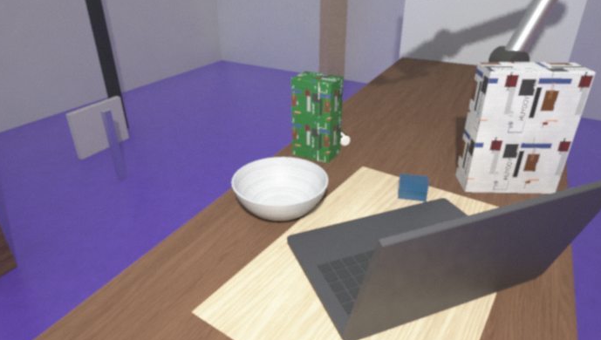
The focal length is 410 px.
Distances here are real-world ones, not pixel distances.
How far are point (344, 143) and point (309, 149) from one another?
0.103 m

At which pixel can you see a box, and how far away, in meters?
(317, 115), 0.834 meters

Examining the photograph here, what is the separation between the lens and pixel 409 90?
1.301 meters

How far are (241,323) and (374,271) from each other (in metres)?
0.215

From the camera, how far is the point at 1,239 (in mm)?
1629

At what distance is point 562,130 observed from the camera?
0.703 m

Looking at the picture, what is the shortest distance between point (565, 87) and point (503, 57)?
192 millimetres

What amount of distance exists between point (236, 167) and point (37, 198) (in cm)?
107.4

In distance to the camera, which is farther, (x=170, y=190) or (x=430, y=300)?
(x=170, y=190)

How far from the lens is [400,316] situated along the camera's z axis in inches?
18.94

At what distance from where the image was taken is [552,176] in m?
0.747

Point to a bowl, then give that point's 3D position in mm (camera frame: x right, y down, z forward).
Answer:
(280, 187), at (-37, 31, 764)

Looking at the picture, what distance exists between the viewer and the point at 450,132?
3.309 feet

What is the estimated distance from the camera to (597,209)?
18.57 inches

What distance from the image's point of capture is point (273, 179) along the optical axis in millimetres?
767

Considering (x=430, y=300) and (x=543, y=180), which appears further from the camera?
(x=543, y=180)

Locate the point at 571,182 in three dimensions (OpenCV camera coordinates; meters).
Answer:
(1.504, 0.069, 2.304)

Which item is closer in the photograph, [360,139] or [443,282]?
[443,282]

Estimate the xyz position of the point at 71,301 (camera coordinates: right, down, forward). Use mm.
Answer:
(-869, 497, 1554)
